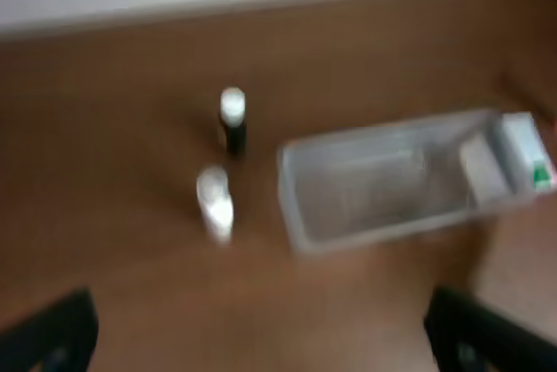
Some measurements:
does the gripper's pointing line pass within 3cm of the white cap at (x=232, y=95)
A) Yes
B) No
B)

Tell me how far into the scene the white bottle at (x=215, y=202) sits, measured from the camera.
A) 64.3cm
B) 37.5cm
B)

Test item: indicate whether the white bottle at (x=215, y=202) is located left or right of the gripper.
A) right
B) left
B)

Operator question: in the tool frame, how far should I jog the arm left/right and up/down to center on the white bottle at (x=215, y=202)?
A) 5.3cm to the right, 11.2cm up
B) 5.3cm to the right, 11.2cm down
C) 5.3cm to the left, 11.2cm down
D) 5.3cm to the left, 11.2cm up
C)

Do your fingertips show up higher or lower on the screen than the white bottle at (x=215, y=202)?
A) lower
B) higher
A)

